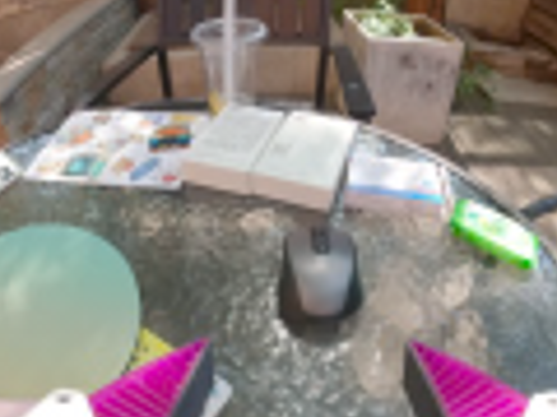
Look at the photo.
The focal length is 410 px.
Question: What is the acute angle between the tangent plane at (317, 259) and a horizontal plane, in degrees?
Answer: 5

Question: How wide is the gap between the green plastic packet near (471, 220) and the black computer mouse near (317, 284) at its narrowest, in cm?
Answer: 10.7

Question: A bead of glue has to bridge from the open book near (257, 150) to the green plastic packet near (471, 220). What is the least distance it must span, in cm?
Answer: 10.4

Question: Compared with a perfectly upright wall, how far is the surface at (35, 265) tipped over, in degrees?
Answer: 88

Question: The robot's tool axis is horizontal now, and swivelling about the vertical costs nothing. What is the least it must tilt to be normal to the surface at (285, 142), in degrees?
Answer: 90

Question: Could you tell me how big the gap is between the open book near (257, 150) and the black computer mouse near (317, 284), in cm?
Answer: 4.7

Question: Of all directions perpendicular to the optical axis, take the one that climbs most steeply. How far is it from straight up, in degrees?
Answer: 43

